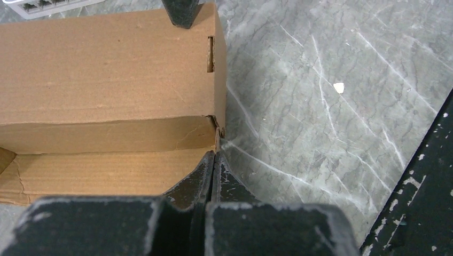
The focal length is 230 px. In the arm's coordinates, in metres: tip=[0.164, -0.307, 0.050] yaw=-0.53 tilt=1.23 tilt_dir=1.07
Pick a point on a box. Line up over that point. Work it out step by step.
Box: pixel (114, 98)
Spot straight below the gripper: (221, 166)
Gap right in the image ≈ -0.066 m
Gap up in the image ≈ 0.036 m
Image right, in the arm's axes = (cos(yaw), sin(yaw)) = (cos(-0.53), sin(-0.53)) = (0.863, -0.506)
Image up, in the arm's axes = (-sin(yaw), cos(yaw)) = (0.506, 0.863)
Move = gap right × image right + gap up × image up = -0.066 × (0.863, -0.506) + 0.036 × (0.506, 0.863) = (-0.039, 0.064) m
New position = tip + move = (0.164, -0.307) + (-0.039, 0.064) = (0.125, -0.243) m
Distance to move = √((-0.039)² + 0.064²) = 0.075 m
Already lined up (within 0.02 m)? 0.075 ≥ 0.02, so no
